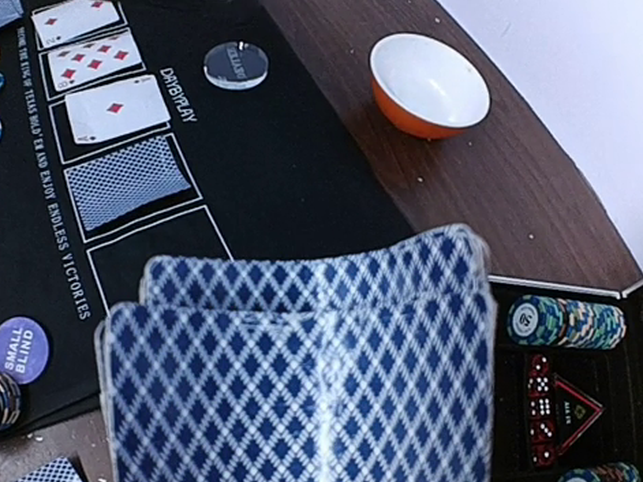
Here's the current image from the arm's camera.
Query: From the camera's viewpoint, is point [572, 164] closer in than point [205, 193]?
Result: no
Query: From the camera's viewpoint, is point [485, 187] closer in than point [88, 265]?
Result: no
Query: From the camera's viewpoint, is point [243, 98] closer in than point [47, 272]?
Result: no
Query: What's the distance between point [205, 193] and point [630, 351] (inches)?
Result: 15.1 inches
Query: Calculate the distance from point [485, 187] to point [88, 265]. Use inches.
Result: 13.9 inches
Query: What's the distance from my viewpoint to point [630, 351] (inches)?
Result: 13.2 inches
Query: need distance point [47, 272] to point [572, 164]
Use inches.
Result: 21.0 inches
